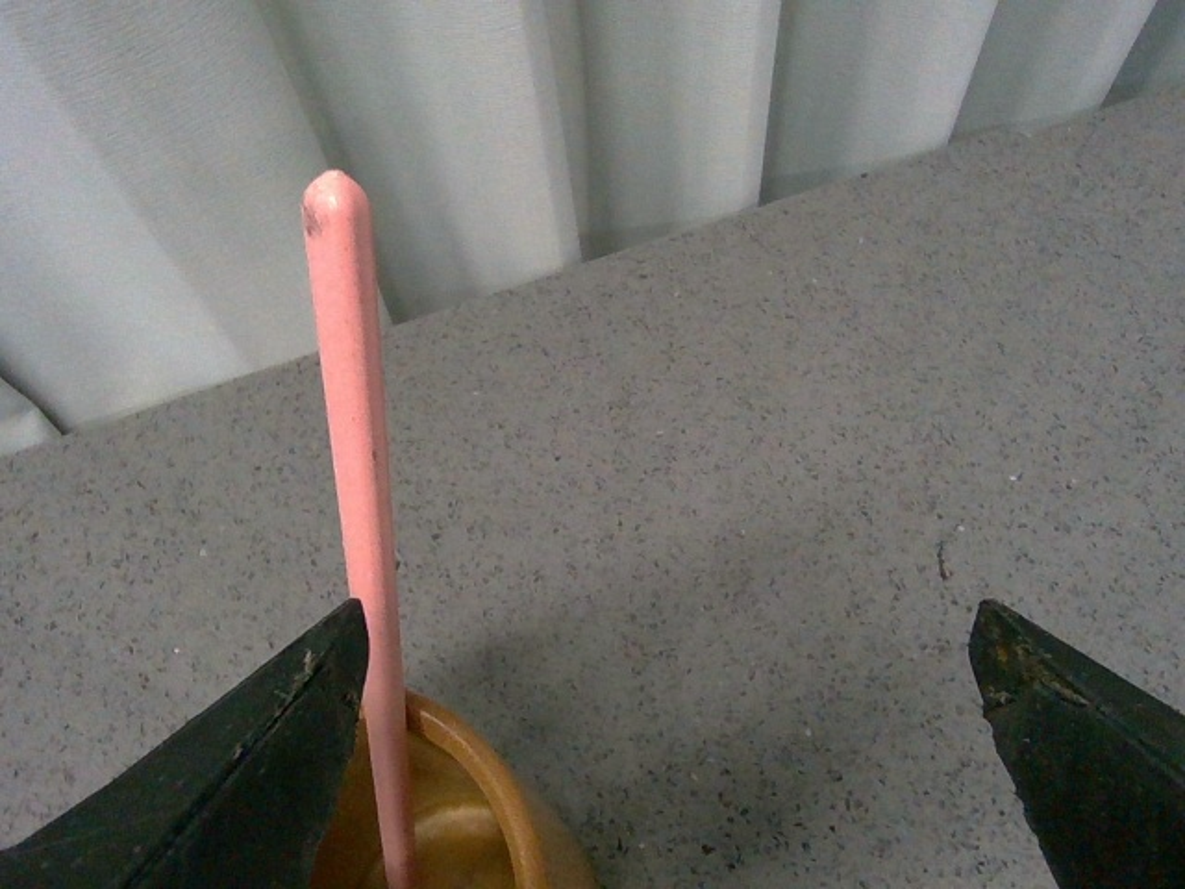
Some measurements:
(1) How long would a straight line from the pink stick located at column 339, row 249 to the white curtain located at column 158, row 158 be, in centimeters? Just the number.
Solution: 23.5
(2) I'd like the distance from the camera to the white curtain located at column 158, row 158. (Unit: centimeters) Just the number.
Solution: 27.1
